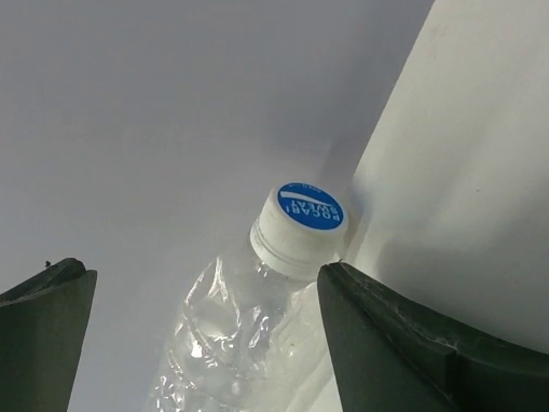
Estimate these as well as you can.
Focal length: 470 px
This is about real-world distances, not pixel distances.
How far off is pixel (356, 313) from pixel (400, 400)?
0.027 m

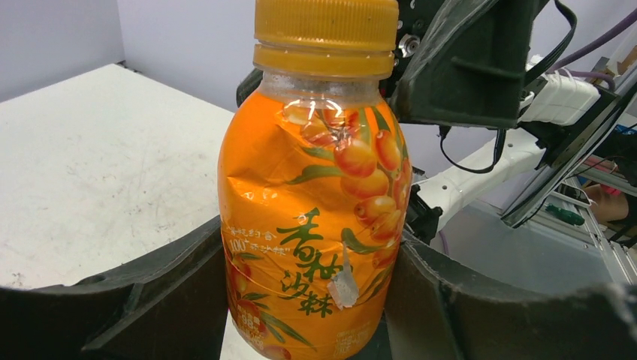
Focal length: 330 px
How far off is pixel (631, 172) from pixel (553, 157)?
0.874 m

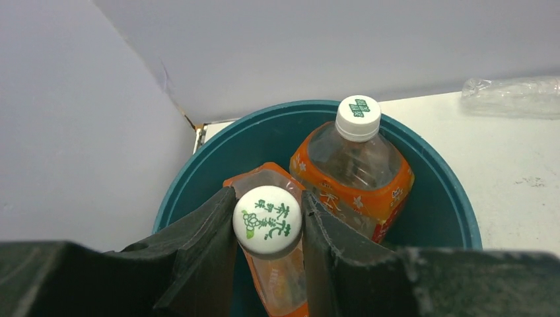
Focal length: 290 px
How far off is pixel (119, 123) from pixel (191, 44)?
0.181 m

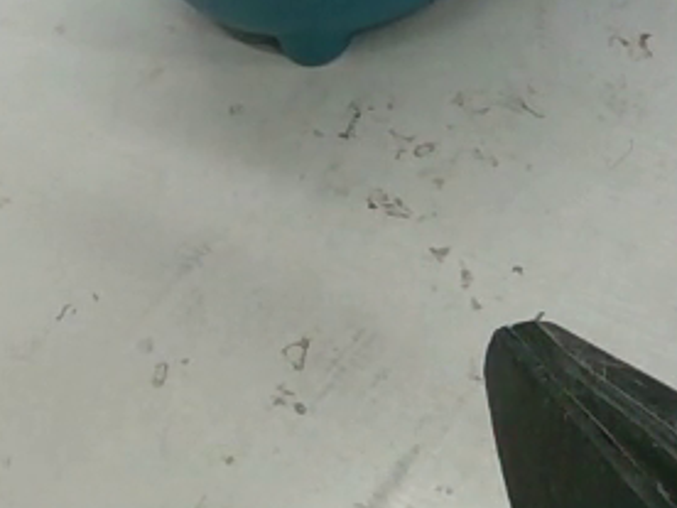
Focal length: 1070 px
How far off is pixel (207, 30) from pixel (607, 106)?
0.210 m

